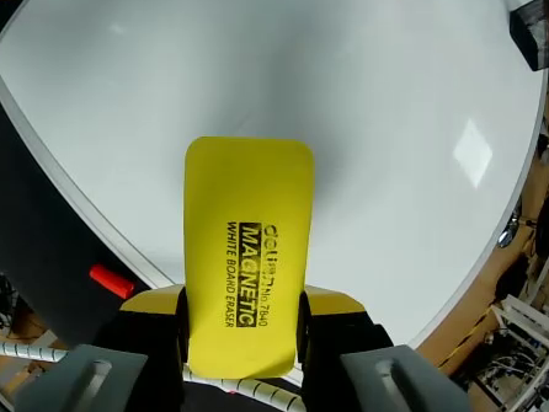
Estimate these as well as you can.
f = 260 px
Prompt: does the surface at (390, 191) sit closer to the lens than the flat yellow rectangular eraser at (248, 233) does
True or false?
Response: False

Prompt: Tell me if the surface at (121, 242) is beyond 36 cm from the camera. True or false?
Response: False

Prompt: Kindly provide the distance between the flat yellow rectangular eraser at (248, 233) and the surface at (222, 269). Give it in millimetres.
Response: I get 16 mm.

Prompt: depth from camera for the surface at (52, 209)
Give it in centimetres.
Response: Roughly 16.4 cm.

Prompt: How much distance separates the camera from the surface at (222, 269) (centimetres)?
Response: 8.8 cm or so.

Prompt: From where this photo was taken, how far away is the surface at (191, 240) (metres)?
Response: About 0.086 m from the camera.

